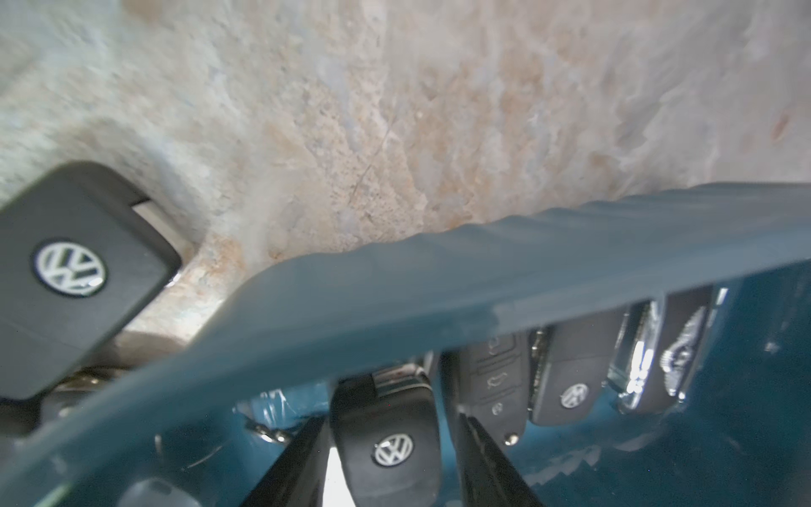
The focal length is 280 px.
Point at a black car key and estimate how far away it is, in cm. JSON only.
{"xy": [390, 438], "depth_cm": 8.6}
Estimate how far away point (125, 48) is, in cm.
6.4
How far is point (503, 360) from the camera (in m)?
0.097
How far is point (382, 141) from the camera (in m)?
0.081
